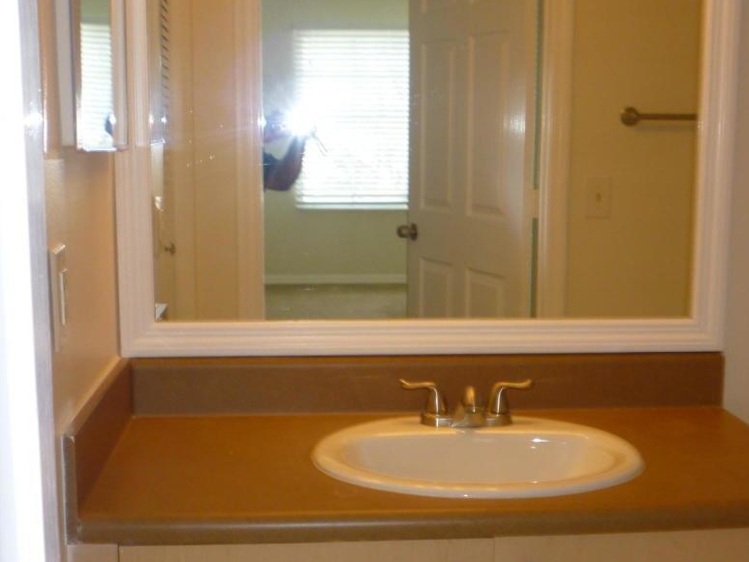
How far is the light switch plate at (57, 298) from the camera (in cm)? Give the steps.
Opposite edges: (57, 244), (58, 352)
True size ≈ 13.4 cm
Size in the image = √((58 − 57)² + (352 − 244)²) = 108 px
Focal length ≈ 1110 px
Depth = focal length × true size / size in the image = 1110 × 13.4 / 108 = 137.7 cm
